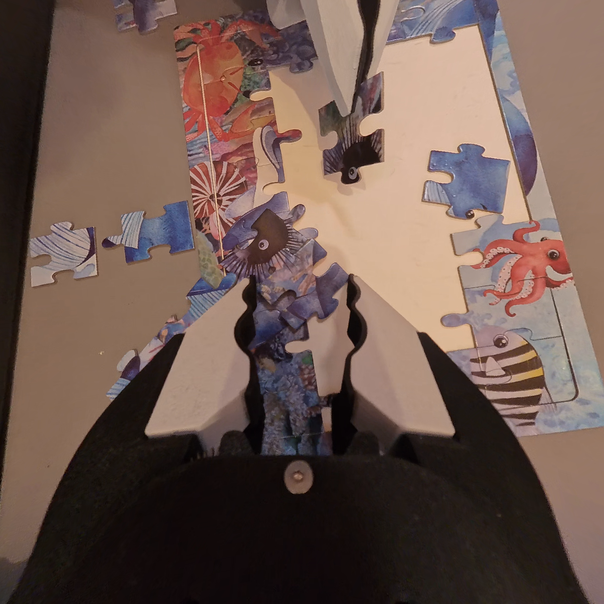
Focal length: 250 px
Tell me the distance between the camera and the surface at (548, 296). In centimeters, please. 14.6 centimeters.
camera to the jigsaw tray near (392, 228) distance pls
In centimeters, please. 15.7 centimeters.
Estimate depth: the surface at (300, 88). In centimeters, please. 17.2 centimeters.
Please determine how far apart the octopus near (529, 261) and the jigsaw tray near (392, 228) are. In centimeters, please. 8.1 centimeters.
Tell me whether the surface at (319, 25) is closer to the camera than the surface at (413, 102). Yes.
